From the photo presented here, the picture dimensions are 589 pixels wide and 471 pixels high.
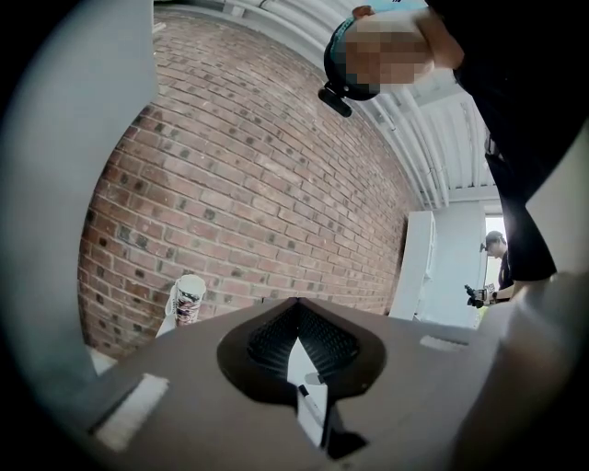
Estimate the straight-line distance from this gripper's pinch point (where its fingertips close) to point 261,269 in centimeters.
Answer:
47.4

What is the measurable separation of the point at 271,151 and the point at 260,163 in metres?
0.082

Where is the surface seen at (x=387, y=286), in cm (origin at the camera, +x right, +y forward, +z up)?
(92.3, 119.1, -53.3)

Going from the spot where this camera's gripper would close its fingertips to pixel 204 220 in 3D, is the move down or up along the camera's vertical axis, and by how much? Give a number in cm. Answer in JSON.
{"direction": "up", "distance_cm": 9.8}

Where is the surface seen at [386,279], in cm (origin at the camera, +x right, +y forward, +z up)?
(87.7, 115.9, -44.1)

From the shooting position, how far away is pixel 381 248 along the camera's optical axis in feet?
3.469

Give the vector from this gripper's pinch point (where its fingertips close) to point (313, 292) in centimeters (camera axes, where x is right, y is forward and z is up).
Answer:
(8.8, 58.5, -26.1)

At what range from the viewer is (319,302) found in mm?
99

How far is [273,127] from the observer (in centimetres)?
54.9

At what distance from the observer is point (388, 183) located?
3.712 ft

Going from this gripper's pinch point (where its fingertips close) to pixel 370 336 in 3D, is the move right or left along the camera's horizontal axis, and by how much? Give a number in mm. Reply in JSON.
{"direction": "right", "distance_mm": 28}

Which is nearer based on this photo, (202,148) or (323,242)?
(202,148)

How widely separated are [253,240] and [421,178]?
86.72 inches

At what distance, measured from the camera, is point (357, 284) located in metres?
0.898

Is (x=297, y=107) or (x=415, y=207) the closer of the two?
(x=297, y=107)

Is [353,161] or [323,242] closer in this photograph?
[323,242]

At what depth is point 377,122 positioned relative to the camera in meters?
1.050

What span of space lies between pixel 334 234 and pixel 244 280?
1.682ft

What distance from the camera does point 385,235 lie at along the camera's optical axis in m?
1.087

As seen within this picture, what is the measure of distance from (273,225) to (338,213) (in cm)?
39.1

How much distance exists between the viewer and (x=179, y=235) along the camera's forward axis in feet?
1.301

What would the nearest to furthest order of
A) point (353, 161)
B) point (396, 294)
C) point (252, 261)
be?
point (252, 261), point (353, 161), point (396, 294)

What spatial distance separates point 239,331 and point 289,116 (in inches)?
32.73

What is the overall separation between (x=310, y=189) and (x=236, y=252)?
44.5cm

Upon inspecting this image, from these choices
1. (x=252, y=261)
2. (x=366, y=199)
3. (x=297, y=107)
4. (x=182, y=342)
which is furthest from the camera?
(x=366, y=199)

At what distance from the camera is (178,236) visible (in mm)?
393

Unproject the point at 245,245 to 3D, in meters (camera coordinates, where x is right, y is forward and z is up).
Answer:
(-0.190, 0.516, -0.046)
